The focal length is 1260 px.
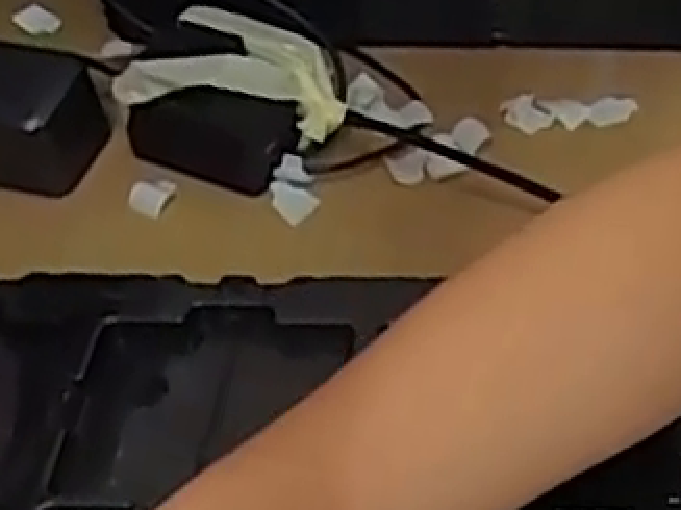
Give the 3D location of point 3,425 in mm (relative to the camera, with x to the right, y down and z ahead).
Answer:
(-118, 61, 461)

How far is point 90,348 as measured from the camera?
0.482m

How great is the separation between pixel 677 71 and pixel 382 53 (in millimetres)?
153

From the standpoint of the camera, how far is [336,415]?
336 millimetres

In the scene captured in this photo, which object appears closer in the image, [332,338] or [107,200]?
[332,338]

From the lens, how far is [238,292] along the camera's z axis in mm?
490

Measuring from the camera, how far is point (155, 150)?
61.9 cm

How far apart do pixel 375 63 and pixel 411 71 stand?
0.019m

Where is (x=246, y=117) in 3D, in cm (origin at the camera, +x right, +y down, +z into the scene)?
(-4.2, -6.3, 59.3)

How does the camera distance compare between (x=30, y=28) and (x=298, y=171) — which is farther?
(x=30, y=28)

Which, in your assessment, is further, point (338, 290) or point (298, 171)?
point (298, 171)

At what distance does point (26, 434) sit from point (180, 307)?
72mm

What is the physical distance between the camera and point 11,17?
0.722 metres

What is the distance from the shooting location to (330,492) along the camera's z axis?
326 millimetres

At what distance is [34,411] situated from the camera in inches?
18.40

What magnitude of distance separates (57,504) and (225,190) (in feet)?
0.718

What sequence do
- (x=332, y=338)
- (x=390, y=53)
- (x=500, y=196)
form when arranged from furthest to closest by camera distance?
(x=390, y=53) → (x=500, y=196) → (x=332, y=338)

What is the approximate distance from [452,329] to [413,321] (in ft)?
0.037

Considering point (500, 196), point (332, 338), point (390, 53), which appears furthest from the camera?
point (390, 53)

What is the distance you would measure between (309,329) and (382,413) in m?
0.141

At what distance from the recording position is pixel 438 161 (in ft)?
1.949

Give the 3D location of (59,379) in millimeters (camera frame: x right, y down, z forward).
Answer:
(-101, 46, 472)

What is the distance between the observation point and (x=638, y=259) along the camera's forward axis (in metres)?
0.368
